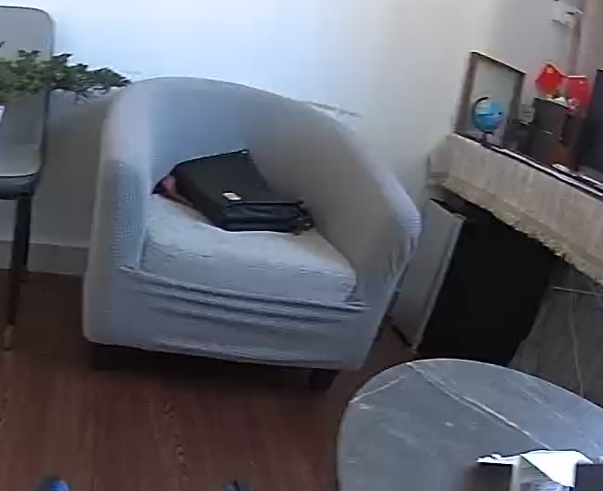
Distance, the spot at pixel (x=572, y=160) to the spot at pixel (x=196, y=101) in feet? 4
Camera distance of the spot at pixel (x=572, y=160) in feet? 6
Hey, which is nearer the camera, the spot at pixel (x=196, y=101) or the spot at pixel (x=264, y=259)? spot at pixel (x=264, y=259)
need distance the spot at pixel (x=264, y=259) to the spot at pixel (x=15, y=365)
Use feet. 2
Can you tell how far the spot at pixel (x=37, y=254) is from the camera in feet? 5
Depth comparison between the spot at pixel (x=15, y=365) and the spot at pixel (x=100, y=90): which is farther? spot at pixel (x=100, y=90)
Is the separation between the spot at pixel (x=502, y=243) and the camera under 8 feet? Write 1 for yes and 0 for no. 1
